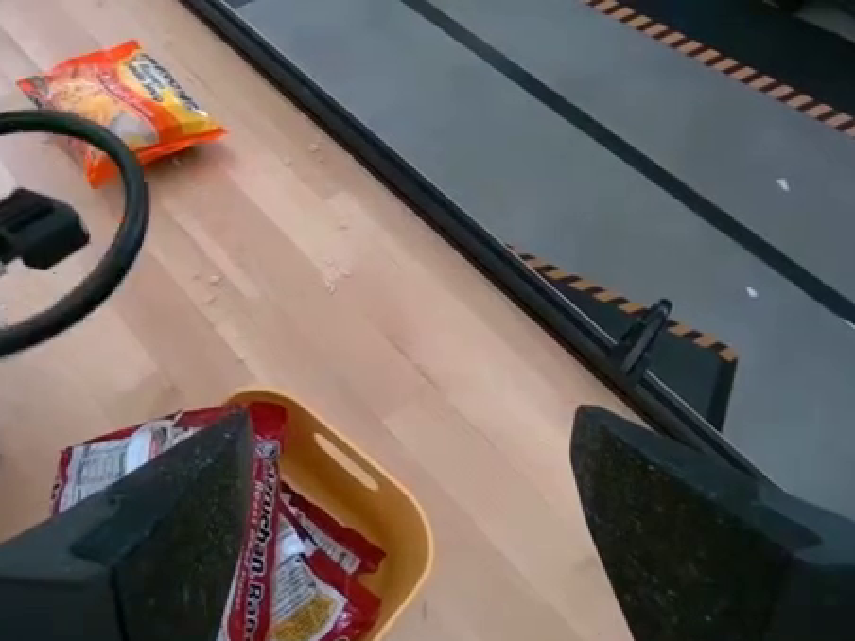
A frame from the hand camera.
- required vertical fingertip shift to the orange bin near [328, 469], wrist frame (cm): down 14.6
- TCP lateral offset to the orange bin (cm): left 2.6
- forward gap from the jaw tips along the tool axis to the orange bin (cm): 22.0
